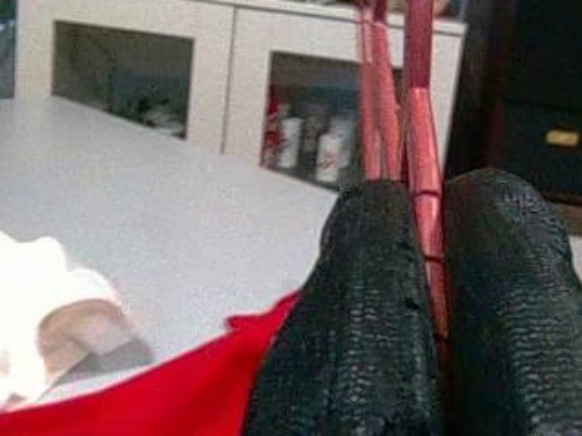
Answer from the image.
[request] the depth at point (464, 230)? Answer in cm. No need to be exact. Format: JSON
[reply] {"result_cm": 8}
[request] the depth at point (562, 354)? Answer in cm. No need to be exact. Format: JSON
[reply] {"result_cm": 6}
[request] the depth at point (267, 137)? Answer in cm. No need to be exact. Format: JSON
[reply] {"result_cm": 126}
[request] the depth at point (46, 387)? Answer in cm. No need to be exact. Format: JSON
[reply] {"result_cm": 41}
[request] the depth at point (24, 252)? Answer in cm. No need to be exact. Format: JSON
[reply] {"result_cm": 46}
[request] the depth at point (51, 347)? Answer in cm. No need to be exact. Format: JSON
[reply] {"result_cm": 42}
